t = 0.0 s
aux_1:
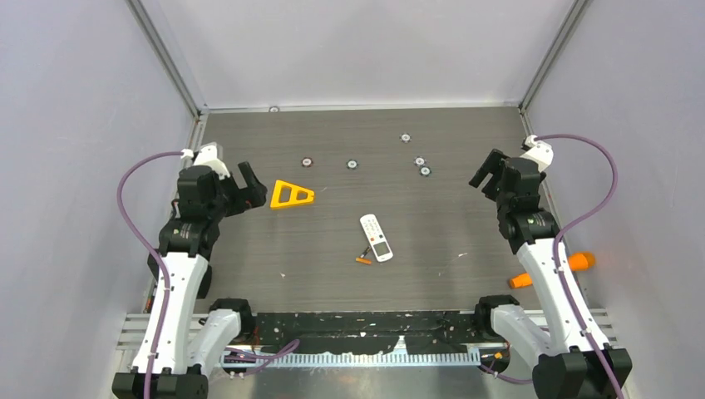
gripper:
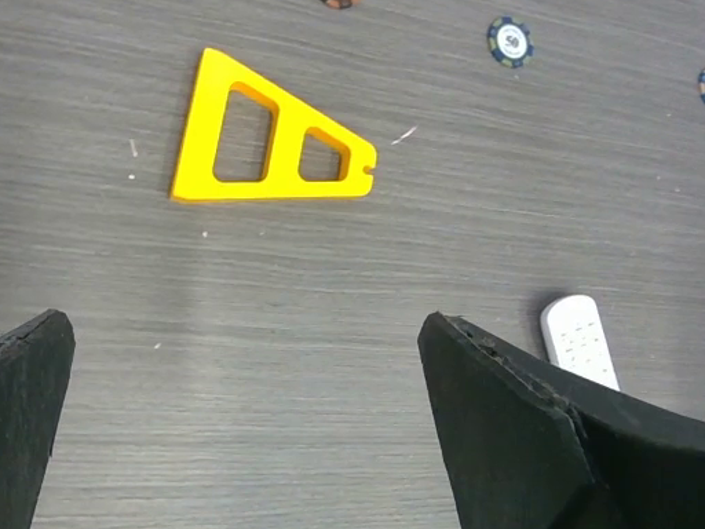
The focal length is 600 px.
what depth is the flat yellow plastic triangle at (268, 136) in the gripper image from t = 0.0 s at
Estimated at 37.9 centimetres.
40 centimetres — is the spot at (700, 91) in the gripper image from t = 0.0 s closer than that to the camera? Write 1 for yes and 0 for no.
0
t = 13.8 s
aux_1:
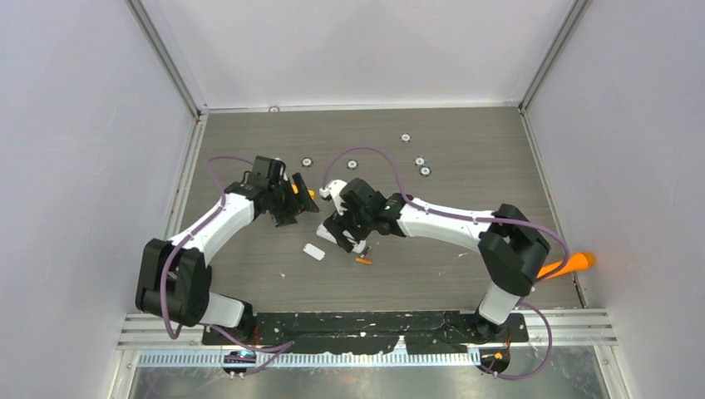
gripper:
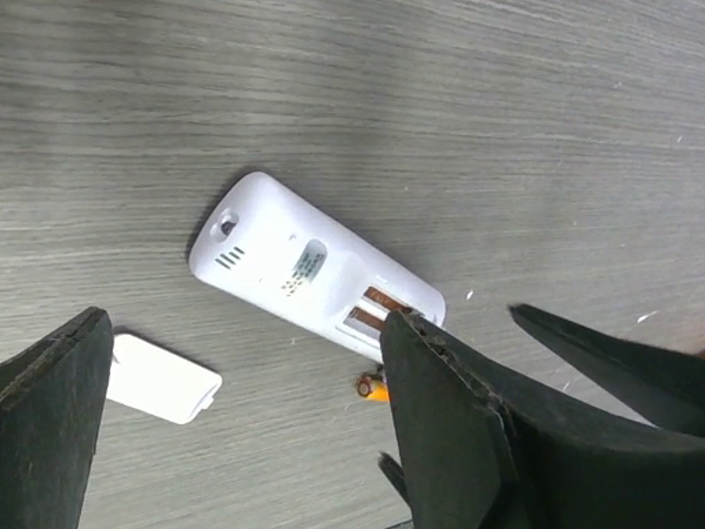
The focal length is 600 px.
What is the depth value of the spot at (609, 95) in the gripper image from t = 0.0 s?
I'd say 50.9 centimetres.
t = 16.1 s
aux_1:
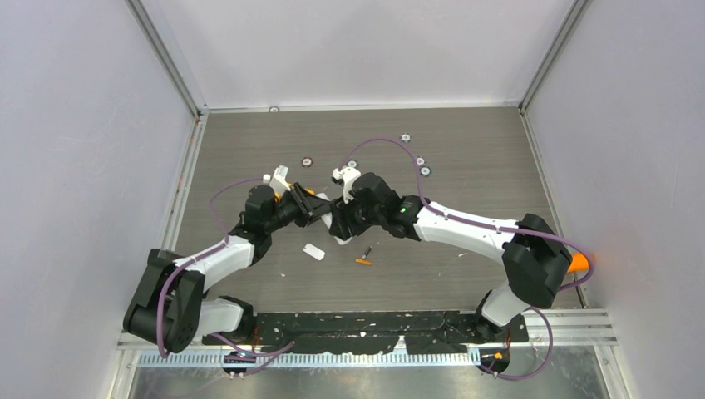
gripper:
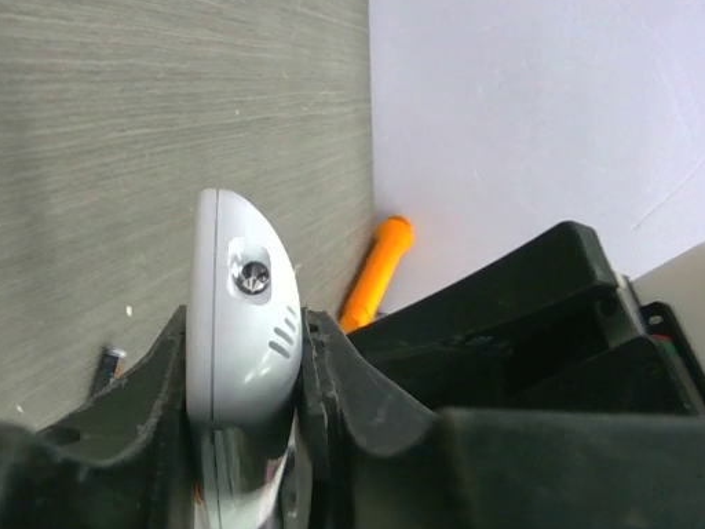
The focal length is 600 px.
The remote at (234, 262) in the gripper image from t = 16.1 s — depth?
Close to 10.6 centimetres.
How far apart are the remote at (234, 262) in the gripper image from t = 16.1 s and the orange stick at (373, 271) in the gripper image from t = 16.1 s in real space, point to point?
It's about 61.6 centimetres.
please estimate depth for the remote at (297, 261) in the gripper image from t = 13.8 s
About 22.1 centimetres from the camera.
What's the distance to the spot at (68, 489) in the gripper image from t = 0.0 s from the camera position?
I'd say 31.2 centimetres.
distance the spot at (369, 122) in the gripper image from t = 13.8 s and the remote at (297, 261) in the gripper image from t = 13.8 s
About 6.3 centimetres apart.
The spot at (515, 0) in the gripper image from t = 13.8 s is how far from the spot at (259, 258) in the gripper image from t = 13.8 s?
Estimated: 15.2 centimetres.
